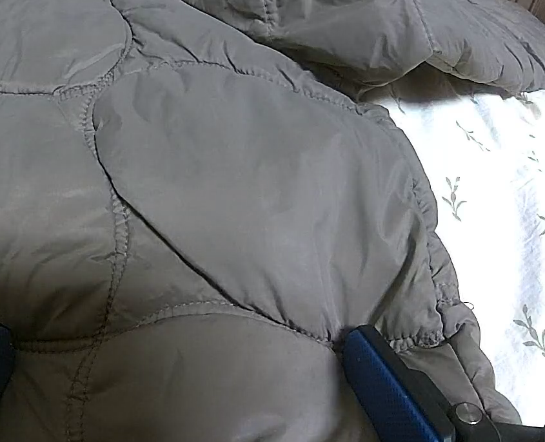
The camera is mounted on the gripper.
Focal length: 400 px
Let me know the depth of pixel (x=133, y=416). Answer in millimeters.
approx. 81mm
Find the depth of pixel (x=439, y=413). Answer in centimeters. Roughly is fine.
approx. 7cm
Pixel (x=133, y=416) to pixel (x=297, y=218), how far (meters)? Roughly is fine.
approx. 0.07m
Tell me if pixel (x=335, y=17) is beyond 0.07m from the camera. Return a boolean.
true
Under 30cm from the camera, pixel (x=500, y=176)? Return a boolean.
true
